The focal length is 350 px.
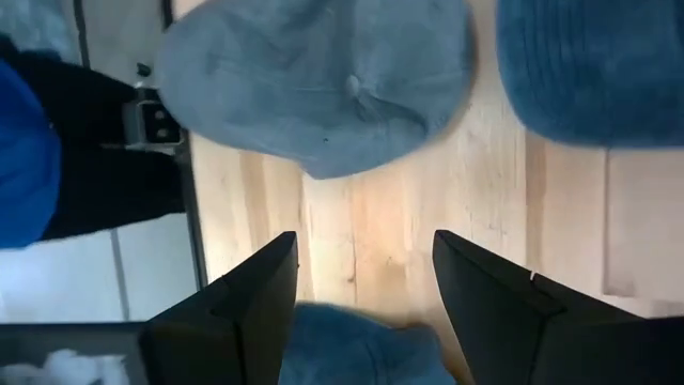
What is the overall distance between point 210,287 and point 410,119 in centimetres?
18.7

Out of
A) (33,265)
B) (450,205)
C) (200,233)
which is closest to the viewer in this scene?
(450,205)

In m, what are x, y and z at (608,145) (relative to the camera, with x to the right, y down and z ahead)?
(0.161, -0.026, 0.206)

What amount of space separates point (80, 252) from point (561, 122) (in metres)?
2.77

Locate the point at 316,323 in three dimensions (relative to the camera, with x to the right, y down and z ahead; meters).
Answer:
(-0.021, 0.122, 0.316)

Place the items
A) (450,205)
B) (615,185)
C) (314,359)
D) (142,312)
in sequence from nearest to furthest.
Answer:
(615,185)
(450,205)
(314,359)
(142,312)

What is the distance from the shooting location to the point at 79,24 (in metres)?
1.84

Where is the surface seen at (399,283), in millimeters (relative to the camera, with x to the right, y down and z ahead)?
(49, 78, 289)

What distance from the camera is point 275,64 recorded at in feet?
0.92

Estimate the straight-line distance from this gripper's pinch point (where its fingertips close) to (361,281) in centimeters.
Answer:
20.6

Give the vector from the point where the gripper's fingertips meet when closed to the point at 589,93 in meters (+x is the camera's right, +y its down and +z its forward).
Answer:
(0.124, -0.070, 0.076)

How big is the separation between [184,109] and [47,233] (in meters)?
0.53

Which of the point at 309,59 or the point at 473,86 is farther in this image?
the point at 309,59

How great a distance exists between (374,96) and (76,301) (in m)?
2.89

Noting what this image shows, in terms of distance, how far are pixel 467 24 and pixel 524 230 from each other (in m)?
0.14

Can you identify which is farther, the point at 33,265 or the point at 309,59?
the point at 33,265

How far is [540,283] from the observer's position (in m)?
0.07

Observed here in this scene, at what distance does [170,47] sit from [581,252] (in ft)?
1.20

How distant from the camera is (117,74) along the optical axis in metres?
1.76

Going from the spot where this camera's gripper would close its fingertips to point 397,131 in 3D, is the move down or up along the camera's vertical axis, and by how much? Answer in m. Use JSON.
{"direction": "up", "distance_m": 0.058}

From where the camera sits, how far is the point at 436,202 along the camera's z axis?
26.5 cm

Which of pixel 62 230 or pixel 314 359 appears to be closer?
pixel 314 359

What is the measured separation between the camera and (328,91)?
276 millimetres

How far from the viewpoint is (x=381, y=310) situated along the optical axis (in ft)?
0.98

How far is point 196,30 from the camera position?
293mm

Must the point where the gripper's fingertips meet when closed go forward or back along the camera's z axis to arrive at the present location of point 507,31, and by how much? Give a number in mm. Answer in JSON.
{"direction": "forward", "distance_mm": 80}

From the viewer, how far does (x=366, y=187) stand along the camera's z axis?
291mm
